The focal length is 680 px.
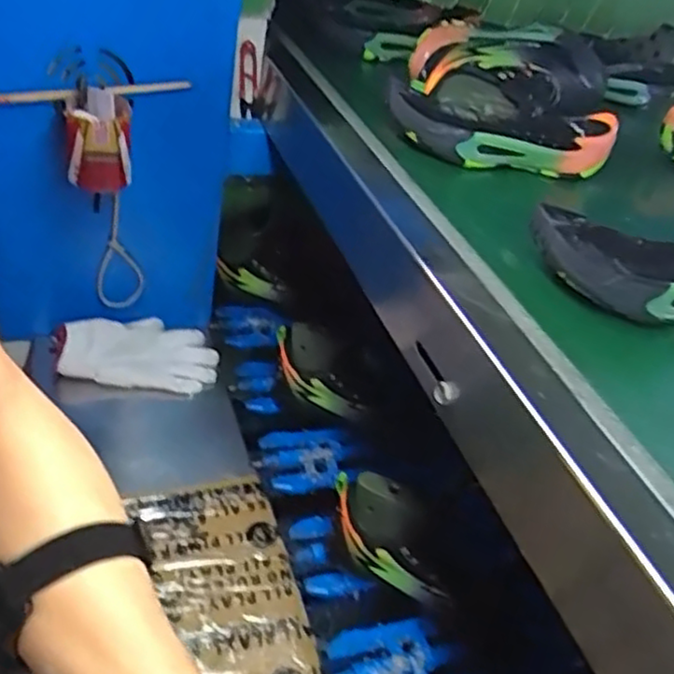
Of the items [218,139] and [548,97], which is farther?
[218,139]

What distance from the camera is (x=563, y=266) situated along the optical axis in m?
0.498

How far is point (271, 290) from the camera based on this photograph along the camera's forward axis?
107.0cm

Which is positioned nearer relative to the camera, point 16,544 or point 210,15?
point 16,544

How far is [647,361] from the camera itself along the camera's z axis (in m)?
0.468

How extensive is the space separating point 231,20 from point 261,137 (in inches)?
5.24

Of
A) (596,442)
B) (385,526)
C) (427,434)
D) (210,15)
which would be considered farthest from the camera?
(427,434)

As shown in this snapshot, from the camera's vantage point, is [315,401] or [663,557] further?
[315,401]

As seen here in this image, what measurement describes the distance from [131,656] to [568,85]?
30.21 inches

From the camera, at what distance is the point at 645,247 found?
1.822 feet

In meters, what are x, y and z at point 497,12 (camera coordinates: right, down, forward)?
(0.205, -0.416, 0.872)

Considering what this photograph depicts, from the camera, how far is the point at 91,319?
0.869 metres

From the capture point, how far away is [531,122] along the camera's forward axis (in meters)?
0.715

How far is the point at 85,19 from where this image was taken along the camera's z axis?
2.771 feet

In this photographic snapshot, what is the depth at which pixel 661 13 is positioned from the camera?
0.907 metres

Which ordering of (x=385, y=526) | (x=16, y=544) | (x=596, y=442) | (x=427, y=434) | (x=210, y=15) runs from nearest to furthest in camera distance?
(x=16, y=544)
(x=596, y=442)
(x=385, y=526)
(x=210, y=15)
(x=427, y=434)

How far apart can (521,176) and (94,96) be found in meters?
0.451

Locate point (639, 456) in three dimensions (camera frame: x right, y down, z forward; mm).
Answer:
(173, 69, 388)

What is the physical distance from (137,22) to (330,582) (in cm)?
69.5

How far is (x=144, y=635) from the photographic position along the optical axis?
0.306 metres

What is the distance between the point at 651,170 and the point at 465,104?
0.758ft

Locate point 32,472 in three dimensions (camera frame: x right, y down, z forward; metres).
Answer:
(-0.149, 0.066, 0.331)

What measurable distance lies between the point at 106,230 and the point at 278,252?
27.8 centimetres
